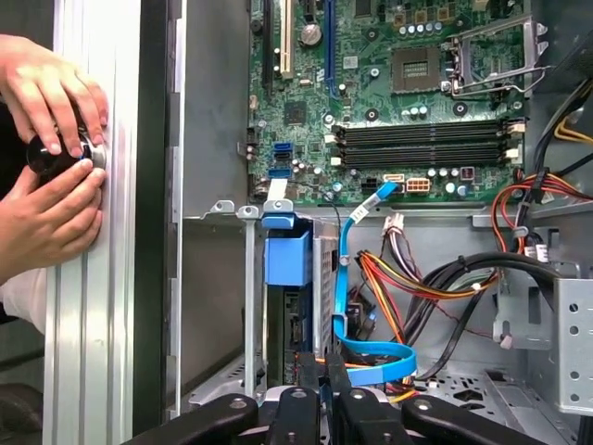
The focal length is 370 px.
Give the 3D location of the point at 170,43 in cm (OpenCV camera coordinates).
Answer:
(-7.4, -10.8, 21.3)

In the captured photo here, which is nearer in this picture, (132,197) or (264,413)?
(264,413)

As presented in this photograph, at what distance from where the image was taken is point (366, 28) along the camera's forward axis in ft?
1.11

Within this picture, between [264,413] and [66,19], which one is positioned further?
[66,19]

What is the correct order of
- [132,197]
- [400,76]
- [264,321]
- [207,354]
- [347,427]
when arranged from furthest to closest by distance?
[132,197] → [400,76] → [207,354] → [264,321] → [347,427]

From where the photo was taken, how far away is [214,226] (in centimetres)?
29.9

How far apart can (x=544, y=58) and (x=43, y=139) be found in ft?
1.53

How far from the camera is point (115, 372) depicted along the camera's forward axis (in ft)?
1.38

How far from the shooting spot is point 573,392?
0.538 ft

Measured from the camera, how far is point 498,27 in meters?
0.30

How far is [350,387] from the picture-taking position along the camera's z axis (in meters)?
0.12

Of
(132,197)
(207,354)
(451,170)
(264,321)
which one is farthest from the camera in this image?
(132,197)

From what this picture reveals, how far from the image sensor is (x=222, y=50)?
0.32 meters

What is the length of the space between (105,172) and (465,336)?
0.42 meters

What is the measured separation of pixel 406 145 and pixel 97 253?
365 millimetres

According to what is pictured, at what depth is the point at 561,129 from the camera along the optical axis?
0.873 feet

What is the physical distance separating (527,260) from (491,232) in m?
0.09

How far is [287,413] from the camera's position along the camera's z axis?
98 millimetres

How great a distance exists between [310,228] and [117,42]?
0.38 meters

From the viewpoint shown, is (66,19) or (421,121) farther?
(66,19)

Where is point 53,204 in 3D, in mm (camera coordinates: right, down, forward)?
(-266, -25, 397)

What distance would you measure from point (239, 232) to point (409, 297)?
170 millimetres

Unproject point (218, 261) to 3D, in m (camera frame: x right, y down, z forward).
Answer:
(-0.066, 0.029, 0.308)
